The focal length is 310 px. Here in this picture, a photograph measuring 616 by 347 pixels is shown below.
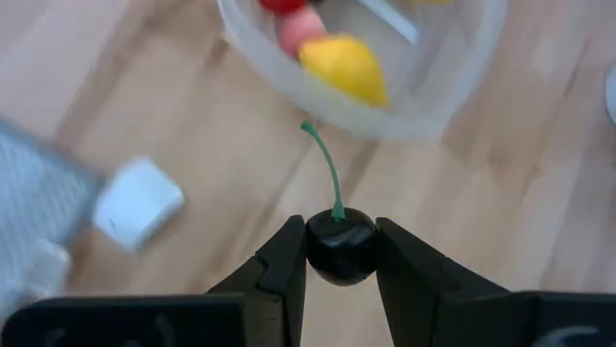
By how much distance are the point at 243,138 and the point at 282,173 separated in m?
0.044

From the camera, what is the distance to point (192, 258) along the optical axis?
237 millimetres

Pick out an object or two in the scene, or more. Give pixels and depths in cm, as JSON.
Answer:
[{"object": "dark round cherry", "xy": [341, 245], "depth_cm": 9.4}]

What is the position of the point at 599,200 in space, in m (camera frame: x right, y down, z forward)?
(0.354, 0.029, 0.378)

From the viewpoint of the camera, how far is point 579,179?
374mm

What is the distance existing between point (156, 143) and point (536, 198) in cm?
39.6

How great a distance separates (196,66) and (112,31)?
71 mm

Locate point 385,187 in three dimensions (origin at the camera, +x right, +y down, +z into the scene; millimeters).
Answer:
(71, 10, 296)

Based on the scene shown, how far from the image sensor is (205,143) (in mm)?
256

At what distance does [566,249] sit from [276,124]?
0.349 metres

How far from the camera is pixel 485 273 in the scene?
30.7cm

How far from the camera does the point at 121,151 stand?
0.779ft

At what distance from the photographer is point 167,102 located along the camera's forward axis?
0.834ft

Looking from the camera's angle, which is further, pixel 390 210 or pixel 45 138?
pixel 390 210

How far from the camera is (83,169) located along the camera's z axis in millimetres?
227

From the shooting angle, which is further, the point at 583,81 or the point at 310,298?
the point at 583,81

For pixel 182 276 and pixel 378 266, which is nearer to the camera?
pixel 378 266

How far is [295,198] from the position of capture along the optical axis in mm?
269
